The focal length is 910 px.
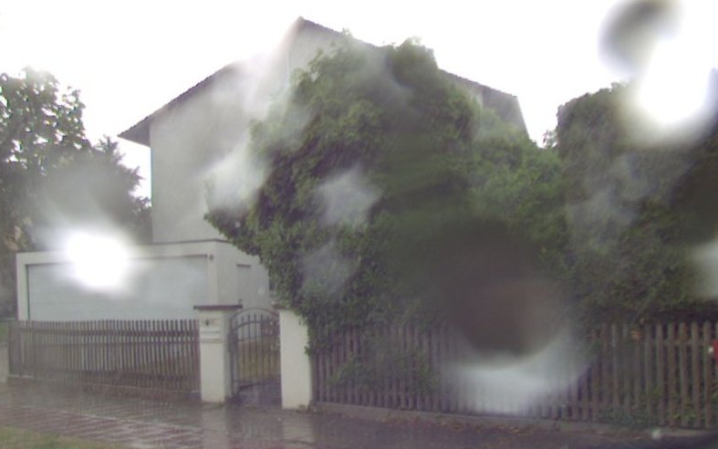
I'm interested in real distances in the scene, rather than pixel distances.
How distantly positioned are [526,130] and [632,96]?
3.22m

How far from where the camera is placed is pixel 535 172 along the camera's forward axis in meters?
10.5

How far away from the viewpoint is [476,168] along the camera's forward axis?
37.0 feet

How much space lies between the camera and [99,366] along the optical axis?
14.1 m

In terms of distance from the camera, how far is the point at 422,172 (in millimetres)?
10861

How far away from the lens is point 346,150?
36.2 feet

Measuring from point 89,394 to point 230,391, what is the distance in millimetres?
3251

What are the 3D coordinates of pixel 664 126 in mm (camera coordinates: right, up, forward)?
(2742, 844, 8587)

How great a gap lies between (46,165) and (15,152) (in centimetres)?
105

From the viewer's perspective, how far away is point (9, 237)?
27.0 m

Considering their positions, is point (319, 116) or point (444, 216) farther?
point (319, 116)

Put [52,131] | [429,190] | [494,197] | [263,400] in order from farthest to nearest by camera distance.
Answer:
[52,131] > [263,400] > [429,190] > [494,197]

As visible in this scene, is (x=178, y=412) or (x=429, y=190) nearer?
(x=429, y=190)

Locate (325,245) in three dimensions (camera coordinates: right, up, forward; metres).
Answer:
(-0.41, -0.24, 11.01)

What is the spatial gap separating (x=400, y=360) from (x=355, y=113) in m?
2.88

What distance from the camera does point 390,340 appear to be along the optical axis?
1061cm

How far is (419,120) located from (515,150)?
138 cm

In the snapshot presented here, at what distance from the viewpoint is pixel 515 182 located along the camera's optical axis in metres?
10.7

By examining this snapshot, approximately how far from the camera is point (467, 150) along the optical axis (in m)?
11.6

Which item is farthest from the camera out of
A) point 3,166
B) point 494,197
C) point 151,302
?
point 3,166

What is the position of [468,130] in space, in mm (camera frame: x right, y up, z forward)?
(1364, 1139, 11806)

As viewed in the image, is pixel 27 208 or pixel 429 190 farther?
pixel 27 208

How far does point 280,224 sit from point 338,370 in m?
1.96
